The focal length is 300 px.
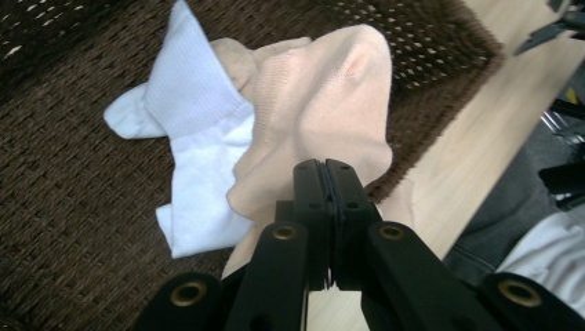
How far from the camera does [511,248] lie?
1.419 ft

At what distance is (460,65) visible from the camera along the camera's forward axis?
0.241 metres

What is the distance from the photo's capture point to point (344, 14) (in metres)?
0.292

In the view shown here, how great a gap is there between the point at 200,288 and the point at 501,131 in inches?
16.41

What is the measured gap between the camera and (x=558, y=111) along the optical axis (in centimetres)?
119.0

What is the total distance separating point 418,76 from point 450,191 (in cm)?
14.2

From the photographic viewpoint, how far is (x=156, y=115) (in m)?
0.237

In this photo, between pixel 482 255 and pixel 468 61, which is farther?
pixel 482 255

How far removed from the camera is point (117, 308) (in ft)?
0.805

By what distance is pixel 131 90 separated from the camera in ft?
0.798

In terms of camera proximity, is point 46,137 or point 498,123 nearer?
point 46,137

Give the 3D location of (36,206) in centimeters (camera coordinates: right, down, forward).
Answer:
(-20.2, 3.2, 23.4)

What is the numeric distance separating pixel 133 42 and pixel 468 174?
0.376 metres

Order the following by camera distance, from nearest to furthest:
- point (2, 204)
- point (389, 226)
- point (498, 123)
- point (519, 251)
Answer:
point (389, 226)
point (2, 204)
point (498, 123)
point (519, 251)

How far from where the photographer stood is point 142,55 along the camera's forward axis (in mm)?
259

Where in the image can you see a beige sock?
(324, 97)

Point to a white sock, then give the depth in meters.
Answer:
[200,131], 0.253 meters

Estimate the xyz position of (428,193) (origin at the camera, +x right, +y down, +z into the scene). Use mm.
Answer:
(152, 31, 334)

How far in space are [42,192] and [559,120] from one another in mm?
1643
